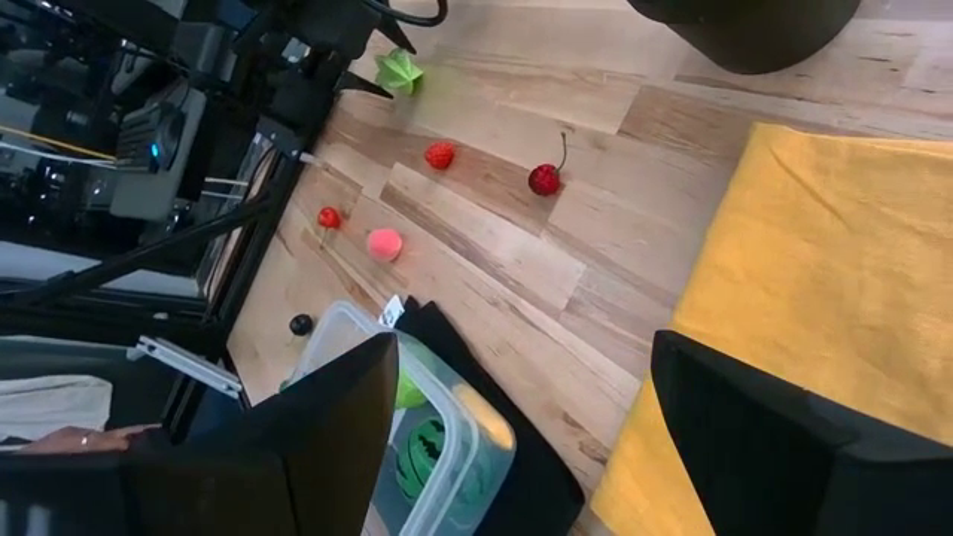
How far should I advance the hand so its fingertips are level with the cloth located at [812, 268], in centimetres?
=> 12 centimetres.
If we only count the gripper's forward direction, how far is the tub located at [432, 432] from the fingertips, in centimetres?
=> 15 centimetres.
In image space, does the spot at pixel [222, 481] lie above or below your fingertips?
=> In the frame, the spot at pixel [222, 481] is below the fingertips.
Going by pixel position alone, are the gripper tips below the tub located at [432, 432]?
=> No.
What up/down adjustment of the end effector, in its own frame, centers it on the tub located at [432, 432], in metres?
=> Move 0.14 metres down.
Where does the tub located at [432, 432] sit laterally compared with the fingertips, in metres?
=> 0.04 metres to the left.
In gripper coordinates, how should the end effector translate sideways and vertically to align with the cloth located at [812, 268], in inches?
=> 6 inches to the right and 1 inch down.
